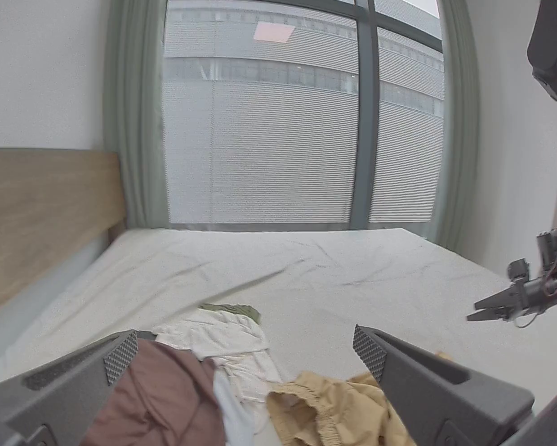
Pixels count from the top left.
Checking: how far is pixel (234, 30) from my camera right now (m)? approximately 1.232m
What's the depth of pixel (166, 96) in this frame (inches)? approximately 48.5in
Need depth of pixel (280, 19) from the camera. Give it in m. approximately 1.287m
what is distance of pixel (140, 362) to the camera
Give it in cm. approximately 36.0cm
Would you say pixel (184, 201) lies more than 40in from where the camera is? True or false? true
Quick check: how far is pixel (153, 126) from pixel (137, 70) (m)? approximately 0.338m
